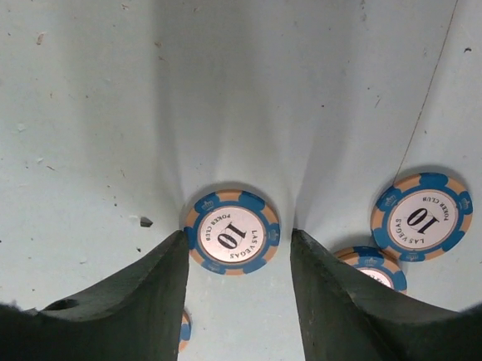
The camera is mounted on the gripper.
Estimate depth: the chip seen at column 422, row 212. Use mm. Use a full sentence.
The chip seen at column 422, row 212 is at a depth of 143 mm.
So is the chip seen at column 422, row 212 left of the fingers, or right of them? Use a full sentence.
Relative to the end effector, the chip seen at column 422, row 212 falls on the right.
